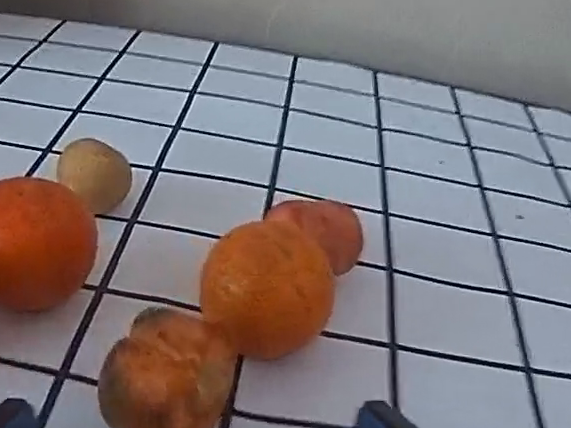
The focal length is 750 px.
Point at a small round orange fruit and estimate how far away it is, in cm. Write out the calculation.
Pixel: (267, 287)
Edge pixels: (219, 240), (316, 334)
Size in pixels = √((316 - 219)² + (334 - 240)²) = 135 px
Real size ≈ 3.8 cm
Depth = focal length × real size / size in pixels = 750 × 3.8 / 135 = 21.1 cm
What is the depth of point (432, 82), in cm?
41.3
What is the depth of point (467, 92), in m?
0.412
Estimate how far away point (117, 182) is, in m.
0.260
